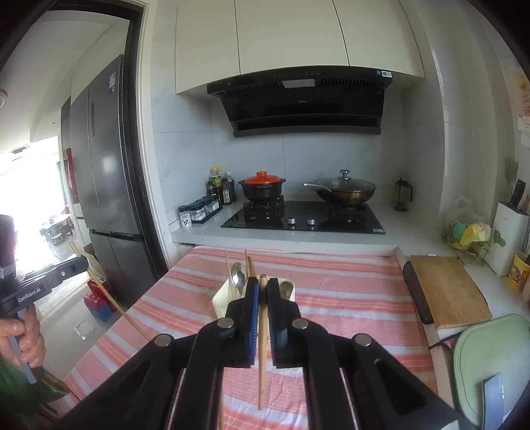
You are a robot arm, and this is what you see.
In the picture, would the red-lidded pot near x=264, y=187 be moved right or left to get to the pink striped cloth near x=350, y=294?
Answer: Right.
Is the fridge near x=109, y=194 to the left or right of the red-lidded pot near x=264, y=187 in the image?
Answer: Left.
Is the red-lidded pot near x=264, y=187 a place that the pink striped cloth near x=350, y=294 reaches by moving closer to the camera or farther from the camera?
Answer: Farther.
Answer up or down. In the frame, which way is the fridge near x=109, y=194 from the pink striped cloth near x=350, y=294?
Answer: Up.
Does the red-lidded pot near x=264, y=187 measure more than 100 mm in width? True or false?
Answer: True.
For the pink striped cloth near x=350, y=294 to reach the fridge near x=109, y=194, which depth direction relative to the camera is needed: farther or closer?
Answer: Farther.
